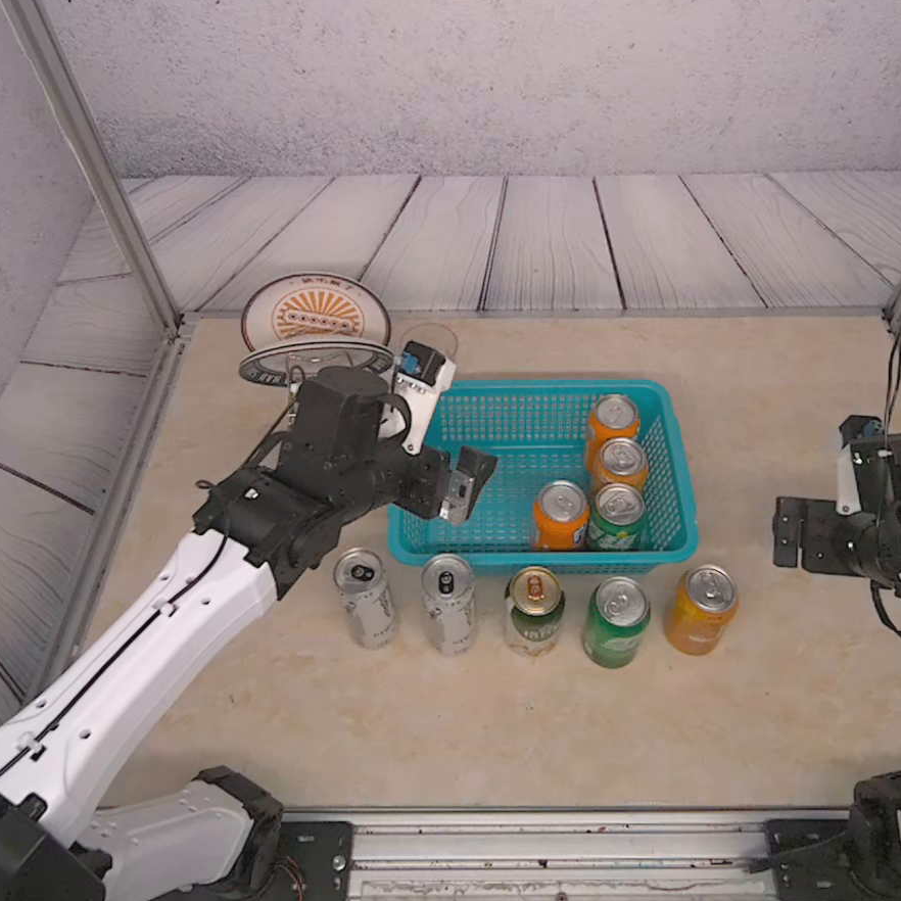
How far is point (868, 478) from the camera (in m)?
0.61
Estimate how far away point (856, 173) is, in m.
1.08
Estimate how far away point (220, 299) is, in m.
1.25
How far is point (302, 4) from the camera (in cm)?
90.5
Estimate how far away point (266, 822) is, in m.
0.66
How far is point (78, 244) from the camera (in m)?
1.02
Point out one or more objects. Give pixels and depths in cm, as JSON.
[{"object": "green gold beer can", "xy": [533, 595], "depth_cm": 81.2}, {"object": "upright plate with sunburst", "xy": [285, 305], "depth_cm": 103.4}]
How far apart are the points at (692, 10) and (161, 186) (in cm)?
74.5
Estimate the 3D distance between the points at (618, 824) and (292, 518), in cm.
50.9
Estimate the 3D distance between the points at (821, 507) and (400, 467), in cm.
38.7
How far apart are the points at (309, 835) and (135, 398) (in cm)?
70.4
